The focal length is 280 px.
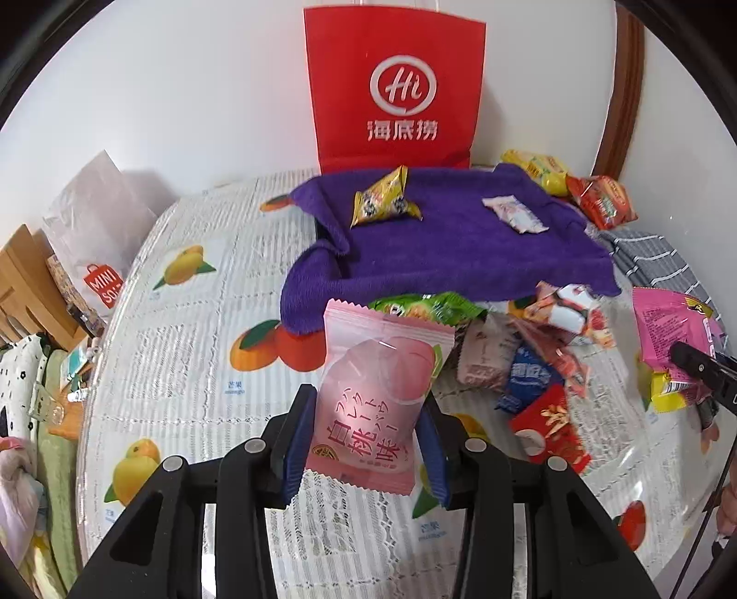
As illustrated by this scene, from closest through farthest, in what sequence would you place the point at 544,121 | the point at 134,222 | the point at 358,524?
the point at 358,524
the point at 134,222
the point at 544,121

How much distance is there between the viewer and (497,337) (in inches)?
7.65

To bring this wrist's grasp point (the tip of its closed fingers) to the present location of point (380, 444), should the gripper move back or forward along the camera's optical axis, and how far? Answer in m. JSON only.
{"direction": "back", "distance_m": 0.031}

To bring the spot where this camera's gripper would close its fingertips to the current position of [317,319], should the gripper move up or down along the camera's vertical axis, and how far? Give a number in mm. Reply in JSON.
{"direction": "up", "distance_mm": 36}

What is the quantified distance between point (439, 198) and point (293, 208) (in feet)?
0.644

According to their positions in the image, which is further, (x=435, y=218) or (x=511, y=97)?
(x=511, y=97)

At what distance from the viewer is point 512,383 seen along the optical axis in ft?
0.553

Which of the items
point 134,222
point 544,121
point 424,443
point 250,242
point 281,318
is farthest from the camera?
point 544,121

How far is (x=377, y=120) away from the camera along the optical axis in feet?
0.963

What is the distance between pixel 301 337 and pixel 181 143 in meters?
0.426

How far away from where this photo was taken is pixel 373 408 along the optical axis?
103 mm

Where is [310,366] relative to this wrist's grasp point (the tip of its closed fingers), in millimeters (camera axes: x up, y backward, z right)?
(0, -79, -40)

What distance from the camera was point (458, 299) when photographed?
0.577ft

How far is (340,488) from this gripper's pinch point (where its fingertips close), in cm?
7.6

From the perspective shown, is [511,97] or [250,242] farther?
[511,97]

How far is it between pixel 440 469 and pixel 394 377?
0.137ft

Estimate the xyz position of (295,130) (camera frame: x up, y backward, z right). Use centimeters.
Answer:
(31.1, -37.9, -11.2)

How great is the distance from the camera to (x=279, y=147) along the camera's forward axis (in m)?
0.396

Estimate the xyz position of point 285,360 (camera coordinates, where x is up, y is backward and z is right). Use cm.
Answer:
(-3.1, -21.2, -6.0)

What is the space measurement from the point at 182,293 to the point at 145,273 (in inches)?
3.73

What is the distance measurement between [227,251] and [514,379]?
314mm

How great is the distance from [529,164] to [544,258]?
0.223 meters

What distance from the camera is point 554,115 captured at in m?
0.373

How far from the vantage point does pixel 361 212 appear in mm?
295

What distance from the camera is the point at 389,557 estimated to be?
0.125 meters

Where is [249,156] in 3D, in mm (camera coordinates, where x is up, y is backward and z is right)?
(280, -396, -195)
